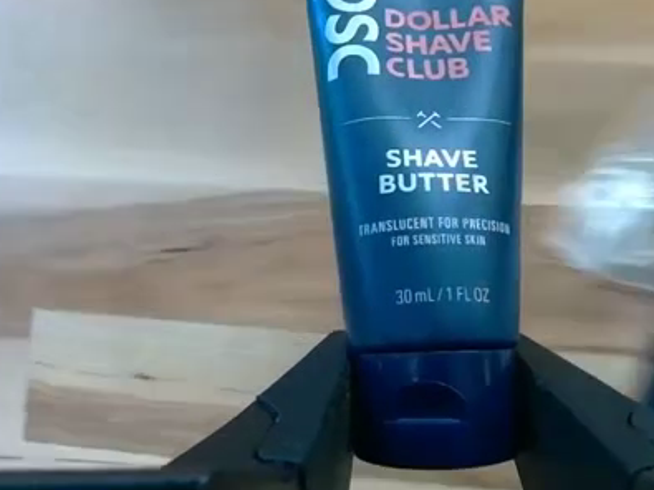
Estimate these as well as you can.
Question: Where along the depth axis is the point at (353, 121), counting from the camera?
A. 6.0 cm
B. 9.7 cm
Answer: B.

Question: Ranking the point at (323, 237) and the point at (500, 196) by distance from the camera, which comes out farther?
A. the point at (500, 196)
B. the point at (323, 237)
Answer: B.

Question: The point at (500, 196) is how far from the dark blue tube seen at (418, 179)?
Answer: 1.5 cm

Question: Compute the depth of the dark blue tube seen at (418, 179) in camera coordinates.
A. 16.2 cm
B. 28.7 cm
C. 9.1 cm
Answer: C.

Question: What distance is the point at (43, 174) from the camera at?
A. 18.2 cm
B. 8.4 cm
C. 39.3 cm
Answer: A.

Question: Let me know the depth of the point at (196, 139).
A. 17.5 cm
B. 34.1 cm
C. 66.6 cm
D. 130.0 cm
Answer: A.

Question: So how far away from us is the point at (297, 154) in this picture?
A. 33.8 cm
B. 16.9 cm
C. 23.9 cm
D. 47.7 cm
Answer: B.

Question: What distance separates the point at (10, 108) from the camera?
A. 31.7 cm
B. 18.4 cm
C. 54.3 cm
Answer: B.

